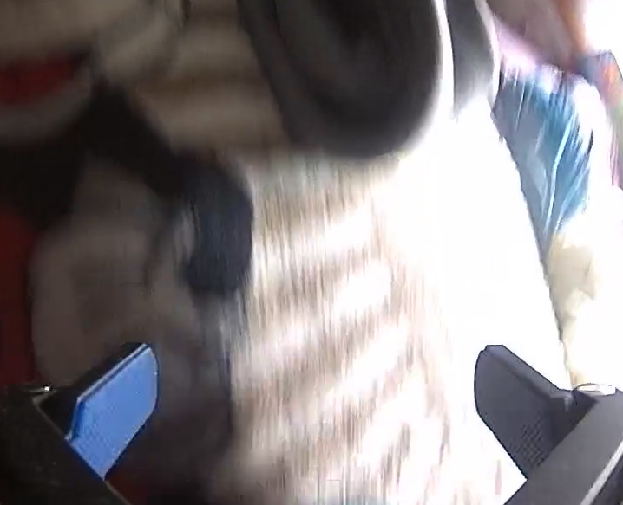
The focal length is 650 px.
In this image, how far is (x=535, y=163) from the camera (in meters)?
1.45

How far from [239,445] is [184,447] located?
0.052ft

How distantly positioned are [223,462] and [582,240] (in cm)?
138.5

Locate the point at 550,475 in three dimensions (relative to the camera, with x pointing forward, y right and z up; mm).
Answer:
(76, 30, -29)

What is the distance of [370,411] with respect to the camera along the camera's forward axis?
0.24 meters

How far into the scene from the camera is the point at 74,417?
0.327 ft

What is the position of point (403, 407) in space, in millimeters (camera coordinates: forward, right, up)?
(268, 39, -66)

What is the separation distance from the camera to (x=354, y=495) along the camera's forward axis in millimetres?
211

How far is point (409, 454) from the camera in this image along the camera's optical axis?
10.27 inches

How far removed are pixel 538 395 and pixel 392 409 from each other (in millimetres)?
156

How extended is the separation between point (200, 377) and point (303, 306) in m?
0.05

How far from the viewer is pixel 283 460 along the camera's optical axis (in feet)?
0.61

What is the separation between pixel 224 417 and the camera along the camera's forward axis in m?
0.18

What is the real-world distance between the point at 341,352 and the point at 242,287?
5.7 cm

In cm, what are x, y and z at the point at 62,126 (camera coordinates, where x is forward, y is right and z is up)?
(17.0, -7.0, 3.4)

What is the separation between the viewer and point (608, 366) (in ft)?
4.82

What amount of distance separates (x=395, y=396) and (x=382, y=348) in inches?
0.85

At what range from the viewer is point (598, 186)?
1.54 meters
